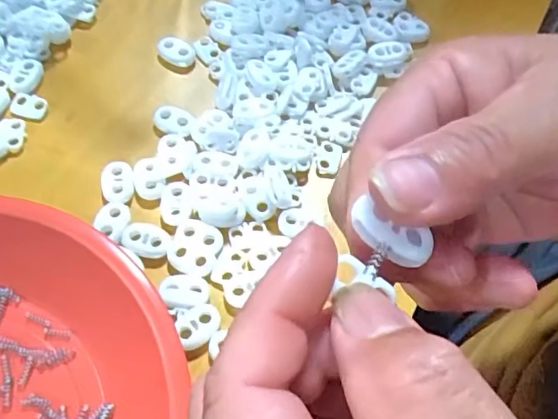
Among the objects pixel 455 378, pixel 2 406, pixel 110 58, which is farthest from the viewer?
pixel 110 58

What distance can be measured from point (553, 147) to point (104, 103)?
0.767 feet

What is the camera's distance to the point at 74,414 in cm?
21.2

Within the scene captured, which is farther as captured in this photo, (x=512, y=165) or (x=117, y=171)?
(x=117, y=171)

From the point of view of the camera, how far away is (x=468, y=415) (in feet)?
0.297

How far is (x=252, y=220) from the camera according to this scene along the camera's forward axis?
258 mm

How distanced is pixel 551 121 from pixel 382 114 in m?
0.043

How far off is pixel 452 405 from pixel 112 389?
163mm

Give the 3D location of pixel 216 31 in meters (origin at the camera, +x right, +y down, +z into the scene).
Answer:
(-0.037, -0.105, 0.315)

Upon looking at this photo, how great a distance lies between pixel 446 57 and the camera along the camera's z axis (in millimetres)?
153

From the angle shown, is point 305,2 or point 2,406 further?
point 305,2

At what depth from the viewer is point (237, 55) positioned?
30.1 centimetres

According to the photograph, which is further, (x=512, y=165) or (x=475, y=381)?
(x=512, y=165)

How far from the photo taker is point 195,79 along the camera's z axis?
302 millimetres

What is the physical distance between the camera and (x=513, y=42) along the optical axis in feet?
0.504

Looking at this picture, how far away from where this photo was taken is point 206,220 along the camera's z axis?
25.3cm

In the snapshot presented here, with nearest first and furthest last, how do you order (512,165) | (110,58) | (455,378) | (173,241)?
(455,378)
(512,165)
(173,241)
(110,58)

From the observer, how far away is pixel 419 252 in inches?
5.14

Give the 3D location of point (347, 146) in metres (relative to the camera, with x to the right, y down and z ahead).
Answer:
(0.036, -0.033, 0.281)

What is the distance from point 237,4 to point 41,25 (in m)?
0.112

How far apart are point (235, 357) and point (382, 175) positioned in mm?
55

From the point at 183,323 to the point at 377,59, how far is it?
17.9 cm

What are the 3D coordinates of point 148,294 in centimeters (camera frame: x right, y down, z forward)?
(-5.3, 3.5, 21.8)
